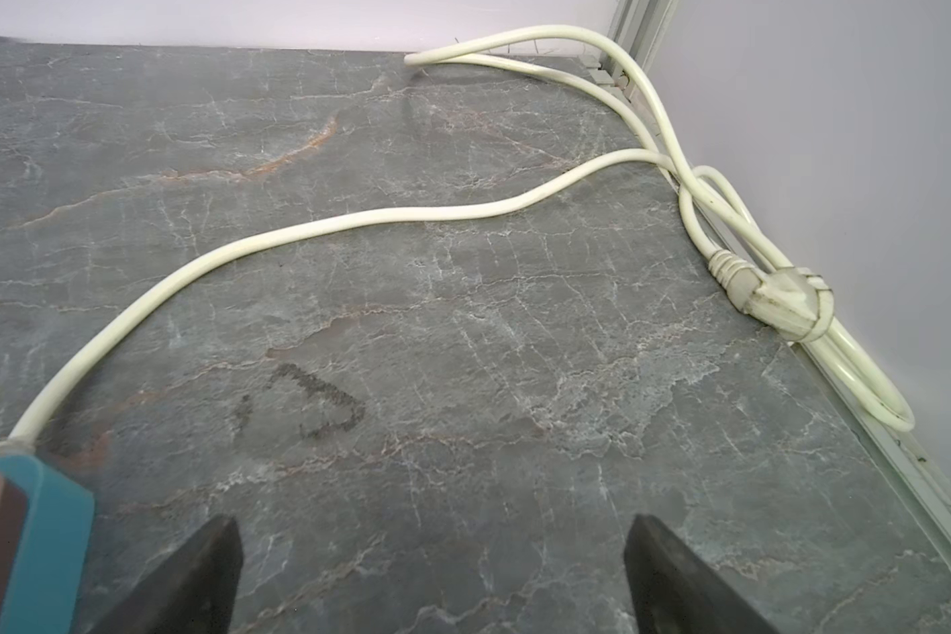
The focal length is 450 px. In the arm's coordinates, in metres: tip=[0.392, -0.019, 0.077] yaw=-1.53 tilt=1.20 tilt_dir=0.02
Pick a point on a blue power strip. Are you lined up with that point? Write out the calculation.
Blue power strip: at (33, 630)
Spot straight below the gripper: (413, 604)
Gap right in the image ≈ -0.100 m
Gap up in the image ≈ -0.009 m
Image right, in the arm's axes = (cos(yaw), sin(yaw)) = (cos(-1.53), sin(-1.53)) = (0.041, -0.999)
Image up, in the arm's axes = (-sin(yaw), cos(yaw)) = (0.999, 0.041)
Move = gap right × image right + gap up × image up = -0.100 × (0.041, -0.999) + (-0.009) × (0.999, 0.041) = (-0.013, 0.100) m
Goal = tip + move = (0.392, -0.019) + (-0.013, 0.100) = (0.379, 0.081) m
Distance to move = √((-0.013)² + 0.100²) = 0.101 m
Lined up (within 0.02 m)? 0.101 ≥ 0.02, so no
